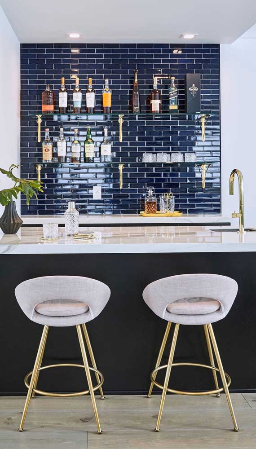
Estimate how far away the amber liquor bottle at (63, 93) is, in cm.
454.7
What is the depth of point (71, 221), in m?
2.846
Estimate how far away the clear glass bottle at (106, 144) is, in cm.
466.0
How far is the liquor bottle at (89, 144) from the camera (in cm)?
466.4
